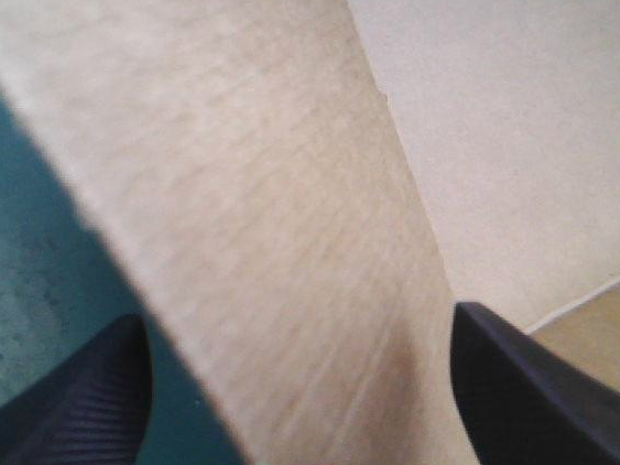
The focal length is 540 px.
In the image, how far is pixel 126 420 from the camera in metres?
0.104

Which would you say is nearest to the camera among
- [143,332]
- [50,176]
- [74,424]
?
[74,424]

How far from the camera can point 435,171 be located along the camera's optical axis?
0.218m

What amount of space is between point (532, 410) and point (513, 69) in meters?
0.168

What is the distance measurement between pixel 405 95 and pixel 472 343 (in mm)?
127

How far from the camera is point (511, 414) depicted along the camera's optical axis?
94 millimetres

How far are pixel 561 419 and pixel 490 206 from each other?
0.516ft

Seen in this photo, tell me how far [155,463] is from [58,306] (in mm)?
70

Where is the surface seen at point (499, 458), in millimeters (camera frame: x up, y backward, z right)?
(-40, -101, 34)

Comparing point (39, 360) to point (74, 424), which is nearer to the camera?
point (74, 424)

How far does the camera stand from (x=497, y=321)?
0.109 metres

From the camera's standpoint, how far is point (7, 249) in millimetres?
191

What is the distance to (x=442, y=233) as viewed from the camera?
0.729 feet

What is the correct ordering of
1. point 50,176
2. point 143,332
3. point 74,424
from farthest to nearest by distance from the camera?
1. point 50,176
2. point 143,332
3. point 74,424

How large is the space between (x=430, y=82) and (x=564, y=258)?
0.095 metres

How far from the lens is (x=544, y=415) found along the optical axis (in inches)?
3.26

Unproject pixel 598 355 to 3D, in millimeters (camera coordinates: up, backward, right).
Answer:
(-50, -231, 117)

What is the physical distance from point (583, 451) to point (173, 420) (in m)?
0.168

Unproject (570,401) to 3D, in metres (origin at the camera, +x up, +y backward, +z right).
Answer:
(-0.024, -0.081, 0.037)

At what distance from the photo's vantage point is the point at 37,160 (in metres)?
0.189

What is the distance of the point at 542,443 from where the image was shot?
8.4 centimetres

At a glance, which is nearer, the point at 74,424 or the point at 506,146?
the point at 74,424

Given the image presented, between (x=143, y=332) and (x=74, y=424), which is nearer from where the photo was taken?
(x=74, y=424)
